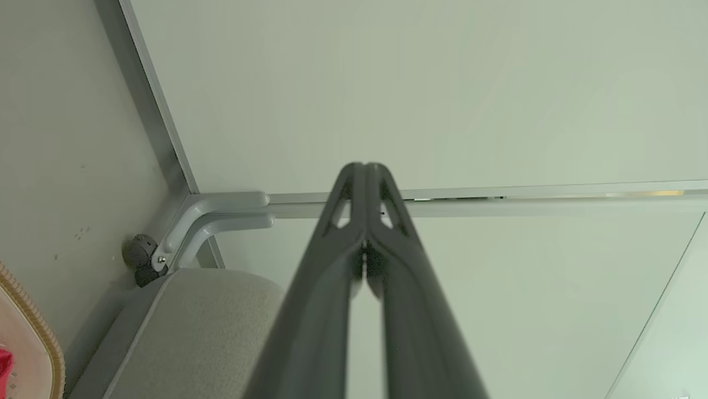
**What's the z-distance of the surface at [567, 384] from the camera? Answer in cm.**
About 139.1 centimetres.

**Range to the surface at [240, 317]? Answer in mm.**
Close to 687 millimetres.

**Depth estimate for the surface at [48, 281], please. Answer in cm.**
61.9 centimetres, roughly.

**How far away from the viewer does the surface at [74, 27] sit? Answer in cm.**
Estimated at 64.7 centimetres.

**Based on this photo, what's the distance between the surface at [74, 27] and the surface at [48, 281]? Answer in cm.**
approx 41.3 centimetres

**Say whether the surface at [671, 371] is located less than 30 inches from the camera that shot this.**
No.

